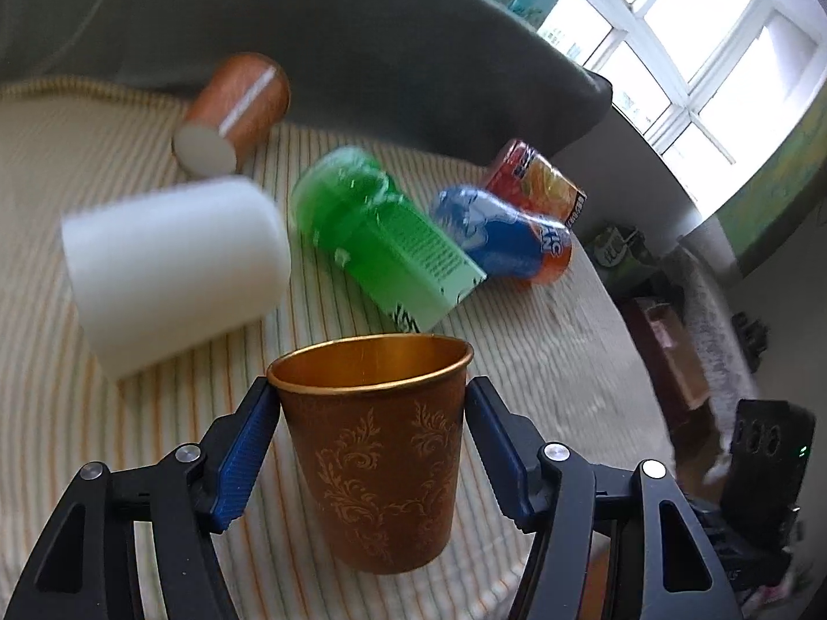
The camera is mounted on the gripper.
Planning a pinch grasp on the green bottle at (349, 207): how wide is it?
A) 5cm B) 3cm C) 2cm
A) 5cm
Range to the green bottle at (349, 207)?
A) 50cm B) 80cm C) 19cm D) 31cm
C) 19cm
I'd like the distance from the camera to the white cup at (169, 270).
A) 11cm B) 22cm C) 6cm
A) 11cm
